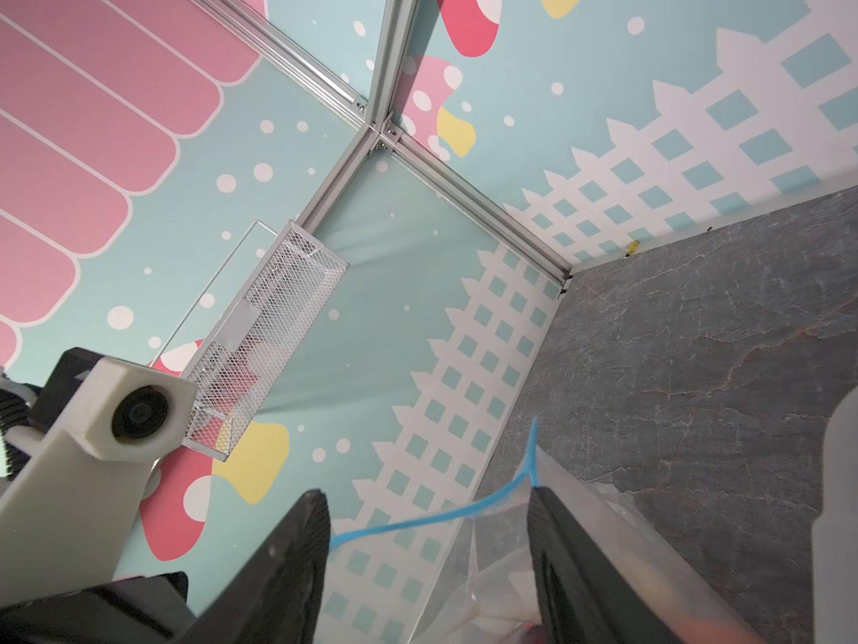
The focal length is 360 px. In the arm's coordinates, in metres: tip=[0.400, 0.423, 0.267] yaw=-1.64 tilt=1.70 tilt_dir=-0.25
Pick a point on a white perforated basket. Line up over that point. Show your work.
White perforated basket: pixel (250, 345)
Going straight down, the gripper lands: below the picture
Error right in the picture ≈ -0.164 m
Error up in the picture ≈ 0.303 m
Picture right, in the arm's axes = (cos(yaw), sin(yaw)) = (cos(-1.64), sin(-1.64)) = (-0.069, -0.998)
Picture up, in the arm's axes = (-sin(yaw), cos(yaw)) = (0.998, -0.069)
Move = error right × picture right + error up × picture up = -0.164 × (-0.069, -0.998) + 0.303 × (0.998, -0.069) = (0.314, 0.143) m
Target = tip + move = (0.400, 0.423) + (0.314, 0.143) = (0.714, 0.566) m
Length of the move = √(0.314² + 0.143²) = 0.345 m
Lined up before moving (within 0.02 m)? 0.345 ≥ 0.02, so no
